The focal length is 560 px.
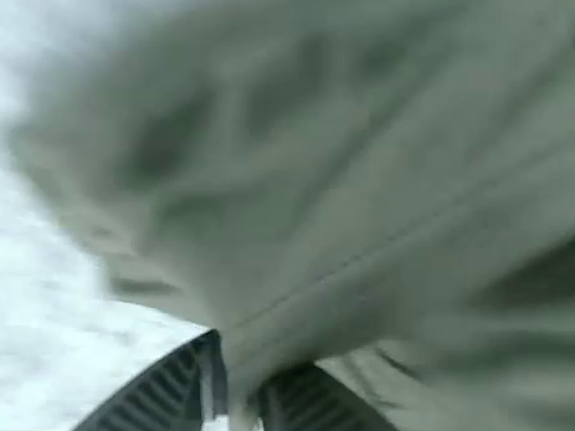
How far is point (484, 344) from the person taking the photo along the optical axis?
0.153 m

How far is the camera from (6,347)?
17.8 centimetres

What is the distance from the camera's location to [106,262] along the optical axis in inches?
6.47

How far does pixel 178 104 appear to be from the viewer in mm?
147

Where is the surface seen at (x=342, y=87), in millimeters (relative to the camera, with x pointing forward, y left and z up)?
(144, -14, 32)

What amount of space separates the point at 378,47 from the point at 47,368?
0.141m

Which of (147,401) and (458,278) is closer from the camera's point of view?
(147,401)

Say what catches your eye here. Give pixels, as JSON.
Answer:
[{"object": "olive shirt", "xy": [369, 200]}]

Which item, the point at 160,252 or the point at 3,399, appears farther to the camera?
the point at 3,399

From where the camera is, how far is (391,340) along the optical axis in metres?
0.156

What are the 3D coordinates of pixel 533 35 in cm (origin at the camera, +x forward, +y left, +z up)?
(13.8, -5.8, 4.2)

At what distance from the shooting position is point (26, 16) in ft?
0.499

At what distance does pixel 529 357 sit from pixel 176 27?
0.414ft

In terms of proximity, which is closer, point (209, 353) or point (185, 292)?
point (209, 353)

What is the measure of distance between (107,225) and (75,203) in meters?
0.011

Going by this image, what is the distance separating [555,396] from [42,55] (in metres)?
0.167

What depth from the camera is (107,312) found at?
0.173 metres

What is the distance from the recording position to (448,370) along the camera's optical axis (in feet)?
0.511
